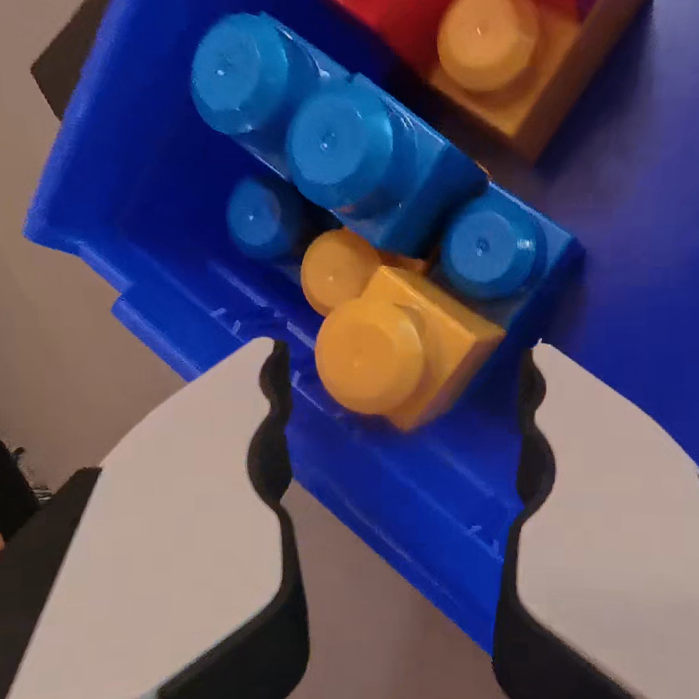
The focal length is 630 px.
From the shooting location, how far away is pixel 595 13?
17.3cm

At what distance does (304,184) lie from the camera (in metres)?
0.148

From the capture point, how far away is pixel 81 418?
1.044 feet

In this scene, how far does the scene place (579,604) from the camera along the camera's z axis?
2.66 inches

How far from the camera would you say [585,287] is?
0.211 metres

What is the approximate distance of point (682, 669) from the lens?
0.060m

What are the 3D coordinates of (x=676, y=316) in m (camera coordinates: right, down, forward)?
(0.109, -0.010, 0.199)

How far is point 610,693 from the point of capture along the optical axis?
5.9 centimetres

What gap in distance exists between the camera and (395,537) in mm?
141

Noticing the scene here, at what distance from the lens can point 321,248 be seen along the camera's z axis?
189mm

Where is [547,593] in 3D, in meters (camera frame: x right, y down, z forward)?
(0.023, 0.029, 0.069)
